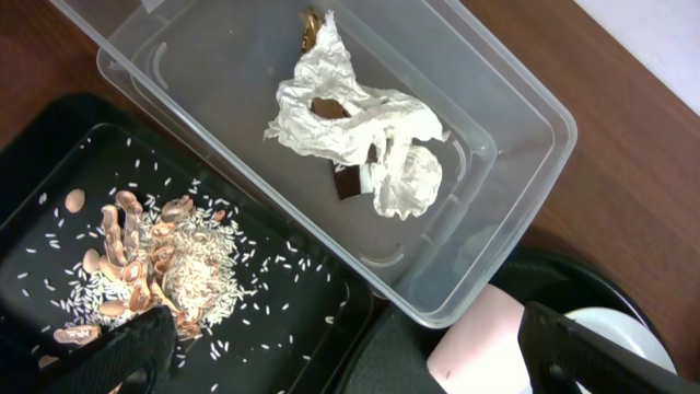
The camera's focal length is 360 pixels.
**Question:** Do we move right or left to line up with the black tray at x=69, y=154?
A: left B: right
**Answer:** A

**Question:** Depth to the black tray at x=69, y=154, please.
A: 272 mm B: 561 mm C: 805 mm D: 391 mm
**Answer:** A

